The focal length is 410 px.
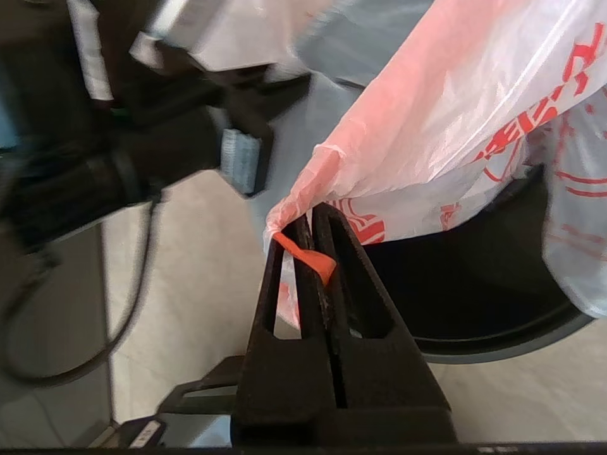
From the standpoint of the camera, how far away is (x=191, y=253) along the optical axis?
73.3cm

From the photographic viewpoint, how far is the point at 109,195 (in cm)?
21.5

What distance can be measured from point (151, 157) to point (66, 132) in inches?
1.89

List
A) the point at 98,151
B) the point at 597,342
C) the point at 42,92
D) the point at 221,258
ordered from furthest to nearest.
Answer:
the point at 221,258 > the point at 597,342 > the point at 98,151 > the point at 42,92

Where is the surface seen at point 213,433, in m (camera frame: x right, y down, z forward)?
(-0.101, 0.230, 0.445)

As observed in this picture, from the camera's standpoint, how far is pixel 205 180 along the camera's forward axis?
2.177ft

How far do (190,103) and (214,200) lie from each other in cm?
44.2

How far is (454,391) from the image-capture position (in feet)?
1.97

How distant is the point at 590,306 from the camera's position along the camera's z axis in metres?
0.24

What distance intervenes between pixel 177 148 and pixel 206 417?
1.137 ft

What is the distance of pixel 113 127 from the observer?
0.21m

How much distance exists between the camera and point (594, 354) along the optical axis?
1.666 feet

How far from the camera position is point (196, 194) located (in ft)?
2.21

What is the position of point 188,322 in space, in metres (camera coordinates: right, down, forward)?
(-0.230, 0.189, 0.795)

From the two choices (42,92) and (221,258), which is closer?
(42,92)

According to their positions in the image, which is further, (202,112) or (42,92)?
(202,112)

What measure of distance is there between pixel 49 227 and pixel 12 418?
102.9 cm

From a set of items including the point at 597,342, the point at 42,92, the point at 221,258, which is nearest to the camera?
the point at 42,92

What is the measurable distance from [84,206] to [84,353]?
88.7 centimetres

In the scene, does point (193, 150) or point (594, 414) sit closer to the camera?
point (193, 150)

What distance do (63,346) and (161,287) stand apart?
0.34m

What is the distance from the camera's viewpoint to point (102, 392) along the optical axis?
1.01m

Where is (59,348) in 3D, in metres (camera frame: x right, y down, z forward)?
(-0.574, 0.285, 0.915)
